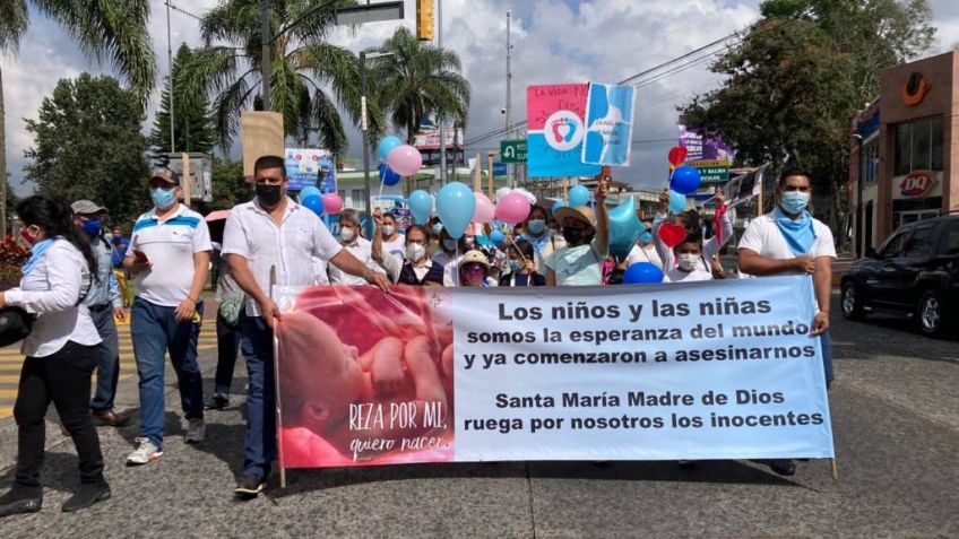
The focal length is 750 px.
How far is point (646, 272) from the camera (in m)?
5.160
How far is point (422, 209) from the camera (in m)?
7.426
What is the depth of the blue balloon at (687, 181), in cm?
653.9
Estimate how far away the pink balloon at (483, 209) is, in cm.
800.8
